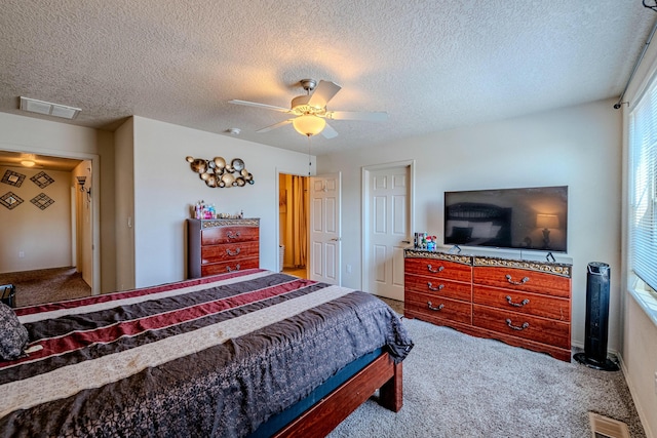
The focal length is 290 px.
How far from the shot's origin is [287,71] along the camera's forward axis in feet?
6.95

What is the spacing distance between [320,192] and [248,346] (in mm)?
4054

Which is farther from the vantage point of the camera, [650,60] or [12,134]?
[12,134]

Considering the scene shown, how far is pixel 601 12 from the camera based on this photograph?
1.52 metres

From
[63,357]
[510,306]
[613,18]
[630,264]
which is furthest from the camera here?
[510,306]

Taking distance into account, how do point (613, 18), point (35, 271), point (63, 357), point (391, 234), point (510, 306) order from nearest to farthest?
1. point (63, 357)
2. point (613, 18)
3. point (510, 306)
4. point (391, 234)
5. point (35, 271)

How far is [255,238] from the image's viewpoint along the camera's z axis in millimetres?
3865

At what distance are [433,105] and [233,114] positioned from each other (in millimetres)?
2050

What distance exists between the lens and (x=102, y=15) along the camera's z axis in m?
1.56

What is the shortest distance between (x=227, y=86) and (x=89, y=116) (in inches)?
75.0

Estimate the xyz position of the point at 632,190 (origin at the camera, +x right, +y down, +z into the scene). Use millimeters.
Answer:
(2435, -230, 2299)

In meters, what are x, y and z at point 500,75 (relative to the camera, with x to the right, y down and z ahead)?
(1.32, -1.10, 2.20)

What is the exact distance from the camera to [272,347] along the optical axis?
4.10 feet

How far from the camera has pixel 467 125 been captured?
135 inches

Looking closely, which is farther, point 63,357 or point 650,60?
point 650,60

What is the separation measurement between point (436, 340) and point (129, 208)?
3680mm

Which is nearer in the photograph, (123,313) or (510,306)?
(123,313)

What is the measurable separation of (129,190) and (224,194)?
3.54ft

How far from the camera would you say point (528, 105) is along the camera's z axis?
9.14 feet

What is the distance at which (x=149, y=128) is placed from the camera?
3242 millimetres

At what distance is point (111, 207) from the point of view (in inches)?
150

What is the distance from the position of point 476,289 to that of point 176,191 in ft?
11.8

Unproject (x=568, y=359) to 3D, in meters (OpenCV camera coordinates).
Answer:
(2.09, 1.23, 2.51)
